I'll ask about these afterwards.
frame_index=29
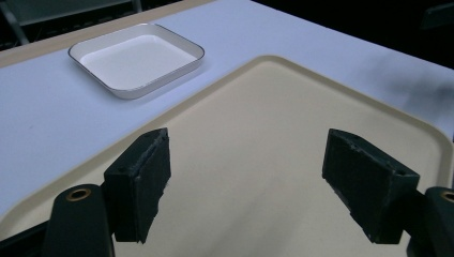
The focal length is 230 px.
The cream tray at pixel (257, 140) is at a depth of 0.260 m.
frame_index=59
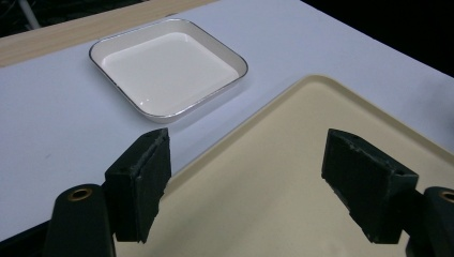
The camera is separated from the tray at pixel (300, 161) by 0.243 m.
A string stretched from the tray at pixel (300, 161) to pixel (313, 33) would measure 0.285 m.
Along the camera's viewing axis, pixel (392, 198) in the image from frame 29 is 0.067 m out.
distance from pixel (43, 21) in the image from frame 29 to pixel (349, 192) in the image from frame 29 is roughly 1.912 m
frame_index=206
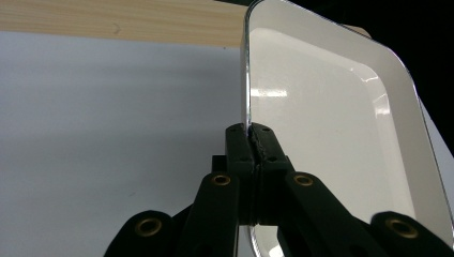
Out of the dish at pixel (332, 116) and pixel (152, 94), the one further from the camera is pixel (152, 94).
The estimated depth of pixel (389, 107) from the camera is 0.181 m.
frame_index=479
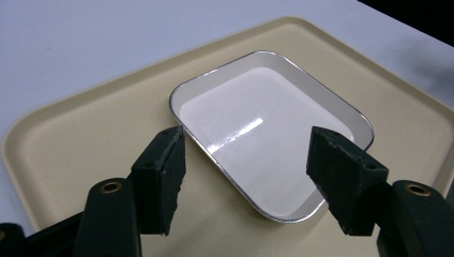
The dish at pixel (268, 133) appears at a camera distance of 0.224 m.
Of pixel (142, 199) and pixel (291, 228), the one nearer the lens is pixel (142, 199).
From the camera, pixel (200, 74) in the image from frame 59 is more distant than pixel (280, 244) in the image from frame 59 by 0.118 m.
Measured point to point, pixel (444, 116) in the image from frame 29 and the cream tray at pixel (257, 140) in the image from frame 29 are 0.268 m apart.
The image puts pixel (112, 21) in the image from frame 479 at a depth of 0.298 m.
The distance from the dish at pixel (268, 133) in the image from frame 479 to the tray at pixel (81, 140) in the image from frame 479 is 0.163 m.
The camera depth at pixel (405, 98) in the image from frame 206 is 0.177 m.
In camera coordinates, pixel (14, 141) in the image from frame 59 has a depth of 0.214 m.
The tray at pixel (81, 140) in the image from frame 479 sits 0.189 m from the camera.
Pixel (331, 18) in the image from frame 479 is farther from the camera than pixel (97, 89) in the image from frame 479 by 0.193 m.
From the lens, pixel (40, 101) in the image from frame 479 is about 0.210 m away.
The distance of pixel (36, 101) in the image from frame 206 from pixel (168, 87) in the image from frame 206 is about 0.102 m.
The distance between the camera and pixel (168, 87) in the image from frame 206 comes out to 0.223 m.
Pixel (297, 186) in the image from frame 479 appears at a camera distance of 0.195 m.
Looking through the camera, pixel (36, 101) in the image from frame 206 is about 0.172 m away.
